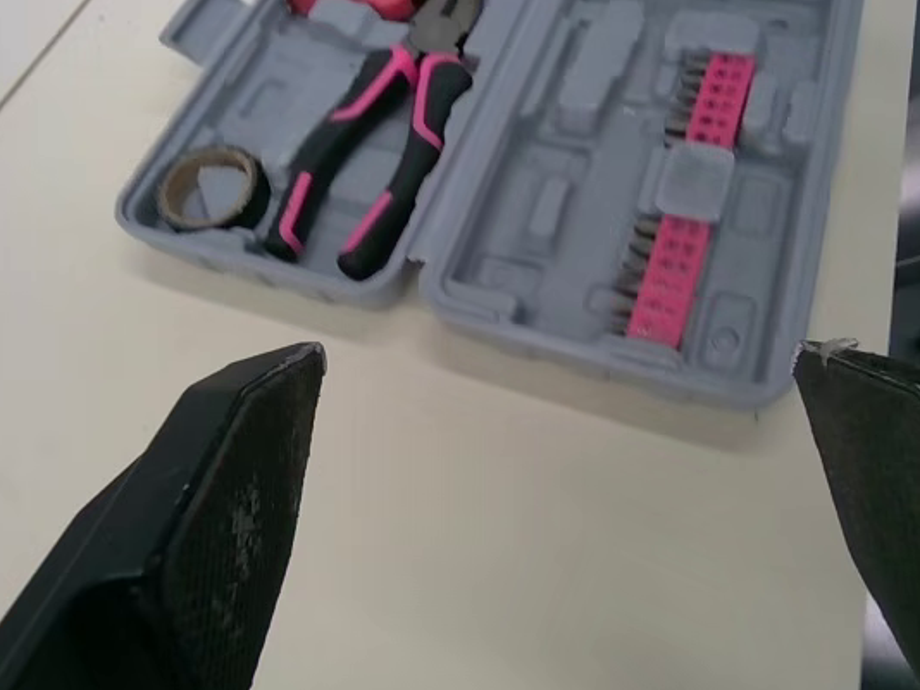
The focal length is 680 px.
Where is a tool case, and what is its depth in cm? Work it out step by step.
Position in the image: (559, 157)
Edge pixels: (203, 73), (830, 188)
Size in pixels = sqrt((830 - 203)**2 + (188 - 73)**2) = 637 px
Real size ~ 24.2 cm
Depth = focal length * real size / size in pixels = 680 * 24.2 / 637 = 25.8 cm
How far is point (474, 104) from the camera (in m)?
0.25
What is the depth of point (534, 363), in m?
0.22
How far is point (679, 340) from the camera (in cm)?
20.8
